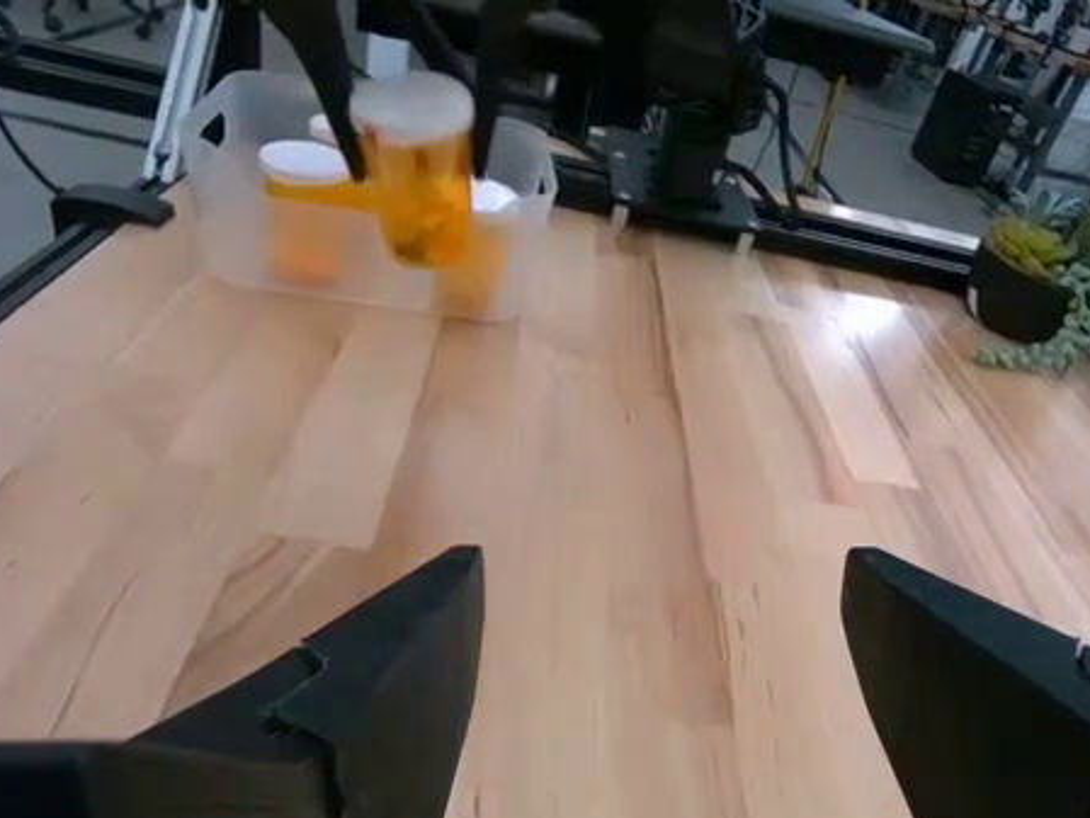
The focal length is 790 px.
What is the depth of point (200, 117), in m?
0.431
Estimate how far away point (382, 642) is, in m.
0.075
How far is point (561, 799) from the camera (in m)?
0.245
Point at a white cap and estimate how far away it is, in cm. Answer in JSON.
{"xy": [413, 108], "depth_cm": 29.9}
